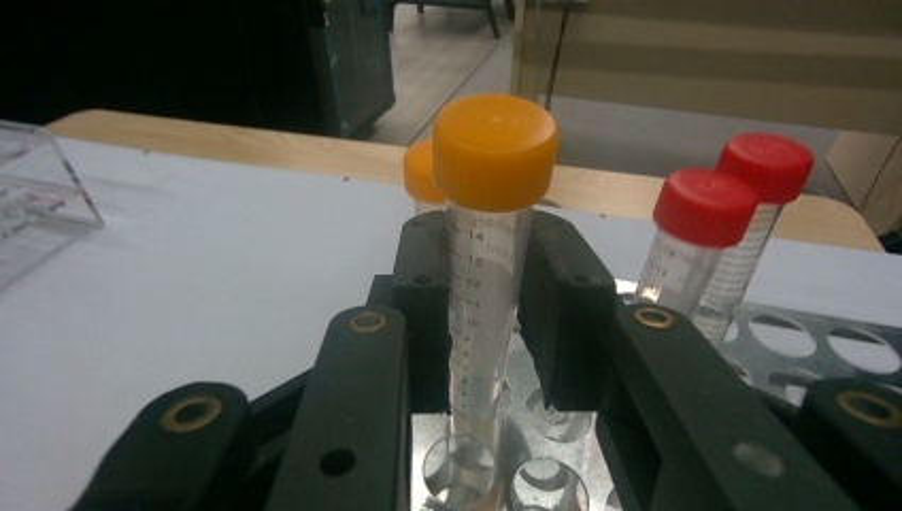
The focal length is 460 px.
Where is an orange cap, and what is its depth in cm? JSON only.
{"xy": [496, 130], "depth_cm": 7.1}
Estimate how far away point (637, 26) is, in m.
1.22
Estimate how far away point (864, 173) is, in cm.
147.1
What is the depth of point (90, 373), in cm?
23.2
